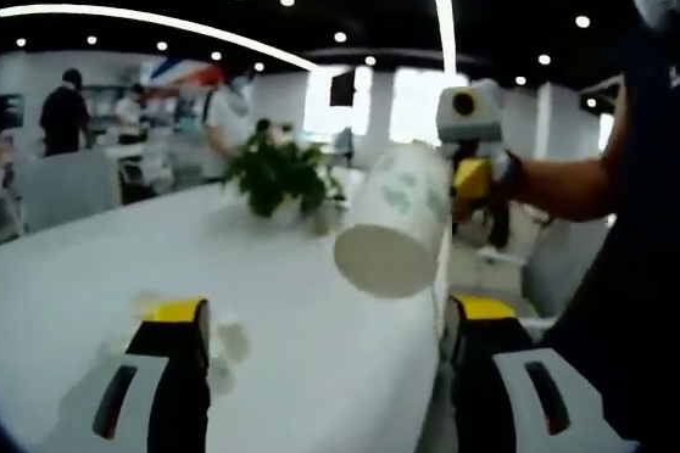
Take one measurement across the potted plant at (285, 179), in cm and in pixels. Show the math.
Real size ~ 41.3 cm
Endpoints: (228, 167), (343, 193)
Size in the image = sqrt((343 - 228)**2 + (193 - 167)**2) = 118 px
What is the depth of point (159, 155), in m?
2.282
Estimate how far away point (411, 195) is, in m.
0.126
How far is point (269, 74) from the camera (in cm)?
571.7
